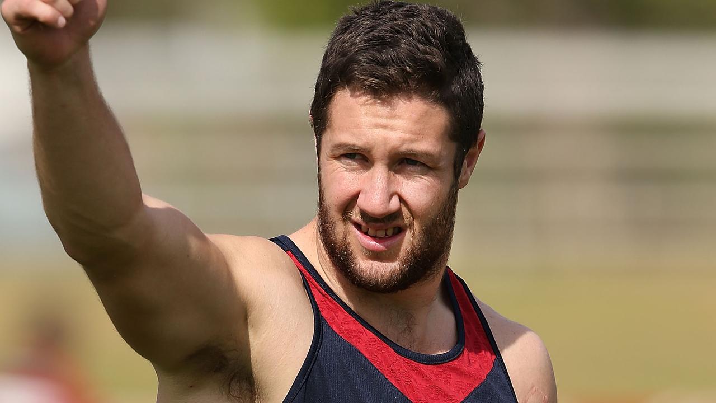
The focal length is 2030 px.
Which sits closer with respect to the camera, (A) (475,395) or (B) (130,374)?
(A) (475,395)

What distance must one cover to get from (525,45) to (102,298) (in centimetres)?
3641

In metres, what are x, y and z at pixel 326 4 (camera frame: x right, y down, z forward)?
(-0.88, -5.47, 56.44)

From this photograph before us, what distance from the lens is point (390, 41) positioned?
6.25 meters

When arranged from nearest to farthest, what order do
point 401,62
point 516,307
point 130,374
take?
point 401,62
point 130,374
point 516,307

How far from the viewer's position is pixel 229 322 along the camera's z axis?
5.11 meters

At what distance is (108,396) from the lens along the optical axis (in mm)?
19516

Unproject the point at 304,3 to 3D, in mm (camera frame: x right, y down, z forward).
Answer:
(-1492, -5483, 56250)

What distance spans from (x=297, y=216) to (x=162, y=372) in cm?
3180

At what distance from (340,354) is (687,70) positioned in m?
35.7

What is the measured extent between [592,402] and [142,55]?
23233mm

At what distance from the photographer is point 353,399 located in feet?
18.3

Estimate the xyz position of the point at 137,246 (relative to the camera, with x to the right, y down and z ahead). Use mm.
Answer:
(-483, 99, 4453)

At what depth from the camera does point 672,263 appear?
37.2 m

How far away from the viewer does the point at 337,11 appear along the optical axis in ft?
182

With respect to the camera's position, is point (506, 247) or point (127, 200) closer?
point (127, 200)

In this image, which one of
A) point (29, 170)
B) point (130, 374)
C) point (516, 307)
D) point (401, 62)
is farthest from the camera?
point (29, 170)

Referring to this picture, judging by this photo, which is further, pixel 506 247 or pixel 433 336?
pixel 506 247

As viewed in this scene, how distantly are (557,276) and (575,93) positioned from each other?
595 centimetres

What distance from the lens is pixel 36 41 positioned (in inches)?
149

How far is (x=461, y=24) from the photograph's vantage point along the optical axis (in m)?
6.80

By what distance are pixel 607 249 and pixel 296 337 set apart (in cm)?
3287

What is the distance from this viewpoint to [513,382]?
21.9 feet
